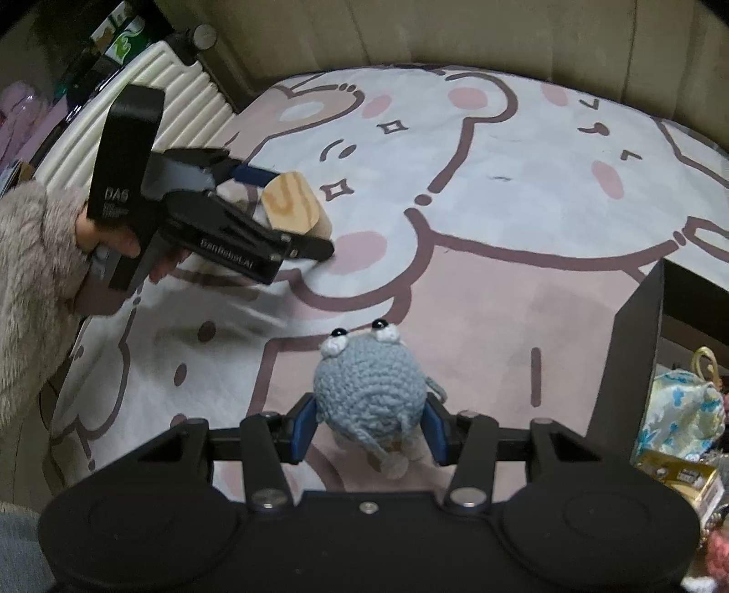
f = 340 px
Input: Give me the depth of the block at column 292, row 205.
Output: roughly 10.4 in
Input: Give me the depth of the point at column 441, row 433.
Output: roughly 4.0 in
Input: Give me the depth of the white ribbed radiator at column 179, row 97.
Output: roughly 14.5 in
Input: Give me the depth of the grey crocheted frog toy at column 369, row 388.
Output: roughly 4.5 in
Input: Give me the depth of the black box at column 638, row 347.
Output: roughly 5.1 in
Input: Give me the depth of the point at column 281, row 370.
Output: roughly 8.9 in
